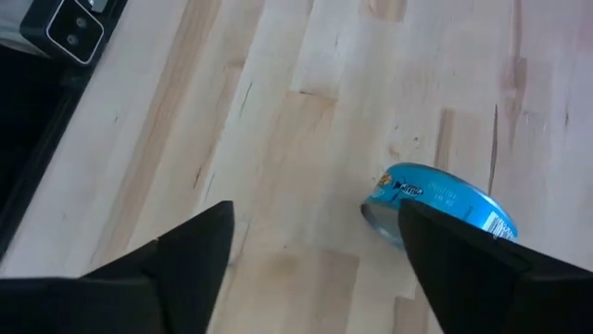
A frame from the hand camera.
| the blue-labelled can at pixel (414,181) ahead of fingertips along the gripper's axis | 6 cm |
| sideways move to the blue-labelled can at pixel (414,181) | 5 cm to the right |
